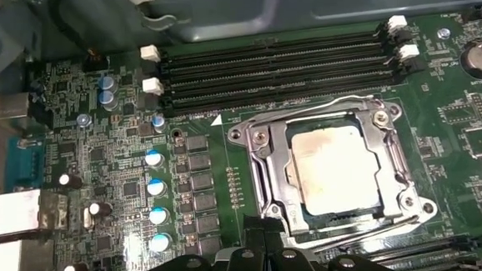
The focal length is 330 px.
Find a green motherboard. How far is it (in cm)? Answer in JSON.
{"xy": [127, 184], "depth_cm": 17.3}
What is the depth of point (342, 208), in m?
0.167
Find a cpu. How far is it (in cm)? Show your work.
Position in the image: (338, 167)
Opposite edges: (325, 127), (340, 212)
Apparent span = √((340 - 325)² + (212 - 127)²) = 86 px
Physical span ≈ 4.5 cm
Distance from the camera = focal length · physical span / apparent span = 330 · 4.5 / 86 = 17.3 cm
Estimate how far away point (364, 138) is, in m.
0.182
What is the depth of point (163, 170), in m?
0.178
